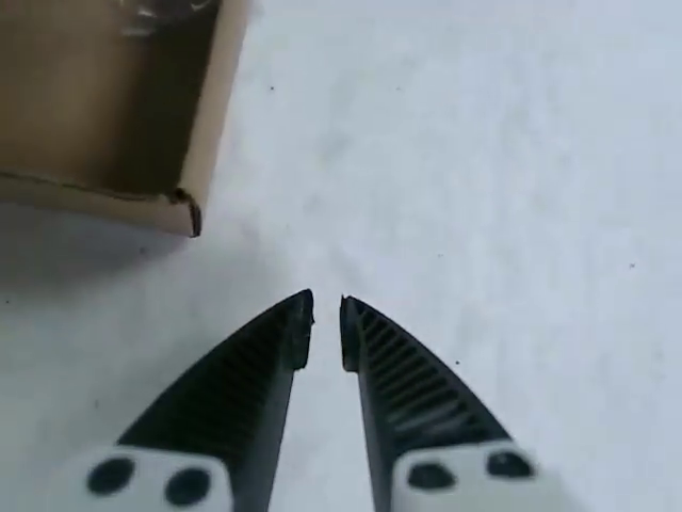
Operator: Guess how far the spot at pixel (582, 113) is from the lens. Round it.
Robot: 8 in
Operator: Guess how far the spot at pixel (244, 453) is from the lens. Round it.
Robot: 3 in
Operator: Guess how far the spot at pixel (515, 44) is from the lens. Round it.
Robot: 8 in
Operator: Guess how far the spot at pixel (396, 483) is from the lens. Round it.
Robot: 3 in
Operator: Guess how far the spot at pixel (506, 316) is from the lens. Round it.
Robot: 7 in
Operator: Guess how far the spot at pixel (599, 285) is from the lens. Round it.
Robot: 8 in
